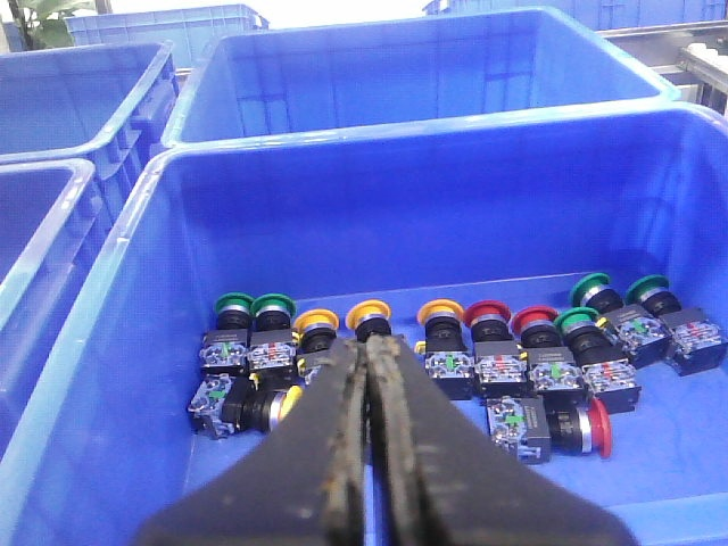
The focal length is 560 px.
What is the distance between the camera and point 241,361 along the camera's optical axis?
1.404ft

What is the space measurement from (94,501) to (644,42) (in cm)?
114.7

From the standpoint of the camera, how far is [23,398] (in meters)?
0.287

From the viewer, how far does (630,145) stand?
455 millimetres

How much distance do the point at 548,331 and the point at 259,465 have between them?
397 mm

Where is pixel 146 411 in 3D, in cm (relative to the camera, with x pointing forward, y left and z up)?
(32.9, 12.8, -9.6)

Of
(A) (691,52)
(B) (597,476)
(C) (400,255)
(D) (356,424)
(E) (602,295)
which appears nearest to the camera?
(D) (356,424)

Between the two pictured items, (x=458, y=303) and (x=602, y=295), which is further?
(x=458, y=303)

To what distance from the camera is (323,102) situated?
2.386 ft

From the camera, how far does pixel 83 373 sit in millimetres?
264

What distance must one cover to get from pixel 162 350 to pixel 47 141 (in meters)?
0.494

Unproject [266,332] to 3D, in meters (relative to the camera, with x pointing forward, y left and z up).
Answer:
(0.450, 0.079, -0.068)

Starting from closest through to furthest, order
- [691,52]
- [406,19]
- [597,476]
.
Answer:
[597,476] < [406,19] < [691,52]

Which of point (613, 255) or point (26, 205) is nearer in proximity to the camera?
point (26, 205)

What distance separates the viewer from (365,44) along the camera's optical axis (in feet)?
2.282

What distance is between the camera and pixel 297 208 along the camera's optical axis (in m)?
0.462

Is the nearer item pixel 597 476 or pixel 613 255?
pixel 597 476

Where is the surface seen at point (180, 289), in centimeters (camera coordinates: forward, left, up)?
(41.7, 13.8, -3.1)

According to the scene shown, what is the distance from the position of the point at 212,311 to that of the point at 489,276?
9.97 inches

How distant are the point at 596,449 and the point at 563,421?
0.104ft

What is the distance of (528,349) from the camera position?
1.397 feet

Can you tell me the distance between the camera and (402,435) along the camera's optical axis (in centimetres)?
8.2

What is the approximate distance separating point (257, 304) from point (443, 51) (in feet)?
1.390
